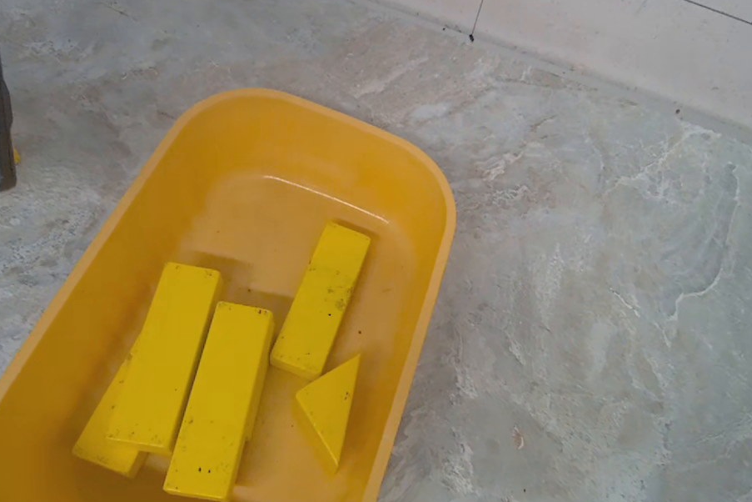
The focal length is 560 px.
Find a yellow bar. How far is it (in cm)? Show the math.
Position in the image: (227, 387)
Edges: (191, 393), (255, 412)
Span in the image = √((255 − 191)² + (412 − 393)²) = 67 px
Real span ≈ 3.2 cm
Distance = focal length × real span ÷ span in the image = 560 × 3.2 ÷ 67 = 26.7 cm
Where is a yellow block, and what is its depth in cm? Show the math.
Position in the image: (327, 283)
Edges: (293, 372), (351, 229)
Span in the image = √((351 − 293)² + (372 − 229)²) = 154 px
Real span ≈ 9.0 cm
Distance = focal length × real span ÷ span in the image = 560 × 9.0 ÷ 154 = 32.7 cm
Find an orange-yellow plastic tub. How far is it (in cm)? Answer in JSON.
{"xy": [261, 165], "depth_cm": 37.3}
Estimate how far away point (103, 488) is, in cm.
27.9
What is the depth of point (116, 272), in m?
0.287
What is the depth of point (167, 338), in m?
0.291
